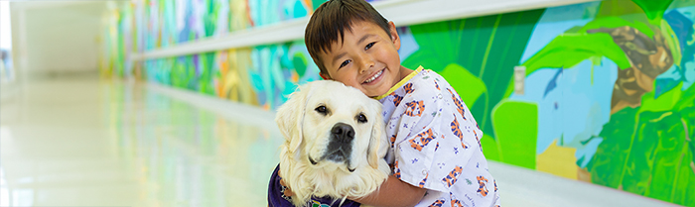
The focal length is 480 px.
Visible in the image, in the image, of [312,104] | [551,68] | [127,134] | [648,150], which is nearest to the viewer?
[312,104]

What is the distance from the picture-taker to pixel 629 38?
1.82m

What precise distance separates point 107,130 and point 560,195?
3.78 metres

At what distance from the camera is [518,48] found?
225cm

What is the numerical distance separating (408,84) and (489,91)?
1291 mm

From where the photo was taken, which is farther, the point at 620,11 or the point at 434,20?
the point at 434,20

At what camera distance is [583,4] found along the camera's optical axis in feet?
6.47

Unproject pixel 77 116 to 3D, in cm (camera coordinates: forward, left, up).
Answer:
(538, 302, -14)

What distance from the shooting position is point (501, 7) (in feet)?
7.17

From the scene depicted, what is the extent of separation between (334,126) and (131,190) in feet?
5.22

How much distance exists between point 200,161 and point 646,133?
2300mm

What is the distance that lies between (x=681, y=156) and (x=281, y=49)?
388 centimetres

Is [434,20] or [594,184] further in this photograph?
[434,20]

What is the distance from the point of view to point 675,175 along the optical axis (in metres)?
1.72

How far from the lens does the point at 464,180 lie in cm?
128

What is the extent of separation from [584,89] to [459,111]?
1008 millimetres

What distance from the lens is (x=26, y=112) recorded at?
5.82 meters

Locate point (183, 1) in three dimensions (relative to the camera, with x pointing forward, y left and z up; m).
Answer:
(8.81, 3.02, 1.88)

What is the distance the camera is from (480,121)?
99.7 inches

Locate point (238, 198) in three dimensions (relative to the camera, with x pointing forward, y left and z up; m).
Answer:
(2.12, 0.48, -0.42)

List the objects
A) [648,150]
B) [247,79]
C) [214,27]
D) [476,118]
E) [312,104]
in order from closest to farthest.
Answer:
[312,104]
[648,150]
[476,118]
[247,79]
[214,27]

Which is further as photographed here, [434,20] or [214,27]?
[214,27]

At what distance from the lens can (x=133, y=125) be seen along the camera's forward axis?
15.0 feet
